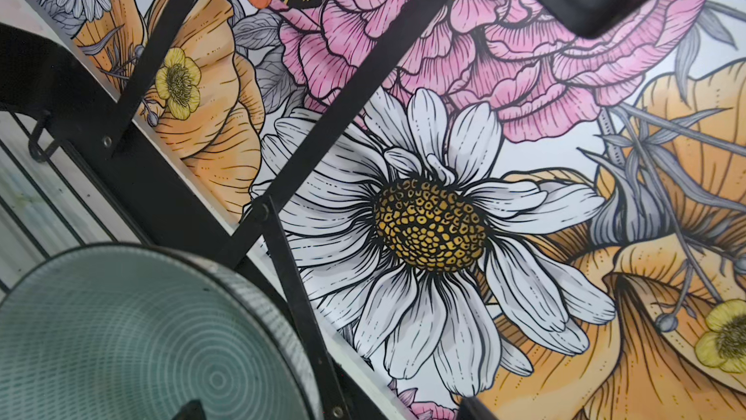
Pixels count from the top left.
the pale teal ringed bowl at (125, 365) L-R distance from jaws: 3 inches left
